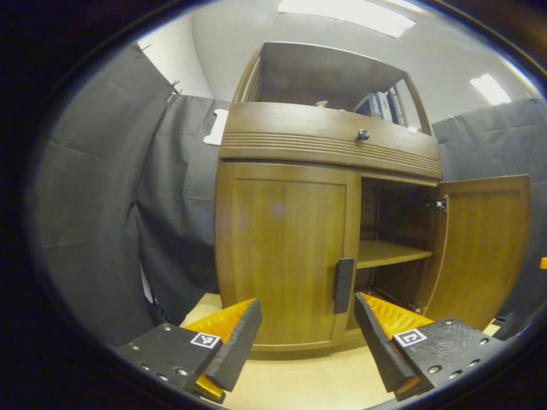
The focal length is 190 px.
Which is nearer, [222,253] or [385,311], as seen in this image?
[385,311]

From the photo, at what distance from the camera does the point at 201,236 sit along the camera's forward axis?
73.5cm

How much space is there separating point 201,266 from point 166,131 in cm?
74.6

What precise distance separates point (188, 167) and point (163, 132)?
0.906ft

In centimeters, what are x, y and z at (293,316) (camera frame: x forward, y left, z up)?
(25.2, -2.5, -21.3)

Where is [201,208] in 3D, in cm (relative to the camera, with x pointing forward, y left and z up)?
(75.2, 31.6, -1.4)

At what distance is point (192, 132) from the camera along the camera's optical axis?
783 mm

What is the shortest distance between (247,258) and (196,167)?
67.0 cm

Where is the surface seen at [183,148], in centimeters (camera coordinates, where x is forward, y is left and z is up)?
(76.2, 43.9, 29.8)

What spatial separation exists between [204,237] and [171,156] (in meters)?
0.45

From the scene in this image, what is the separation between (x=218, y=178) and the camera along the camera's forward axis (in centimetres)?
25.2

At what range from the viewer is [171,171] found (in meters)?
0.72

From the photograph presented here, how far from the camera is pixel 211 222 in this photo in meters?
0.75

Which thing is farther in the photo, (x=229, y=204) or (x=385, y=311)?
(x=229, y=204)

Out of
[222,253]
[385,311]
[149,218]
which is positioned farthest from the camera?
[149,218]

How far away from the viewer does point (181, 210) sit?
725 mm

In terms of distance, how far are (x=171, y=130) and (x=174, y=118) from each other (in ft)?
0.28

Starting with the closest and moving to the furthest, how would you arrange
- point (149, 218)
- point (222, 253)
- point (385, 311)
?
1. point (385, 311)
2. point (222, 253)
3. point (149, 218)

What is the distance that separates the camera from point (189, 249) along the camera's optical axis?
2.361 ft

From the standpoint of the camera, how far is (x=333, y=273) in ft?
0.85

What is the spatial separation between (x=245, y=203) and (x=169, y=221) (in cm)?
61.4

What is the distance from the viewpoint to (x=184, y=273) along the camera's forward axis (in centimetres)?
70.0

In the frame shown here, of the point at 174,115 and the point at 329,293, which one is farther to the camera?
the point at 174,115
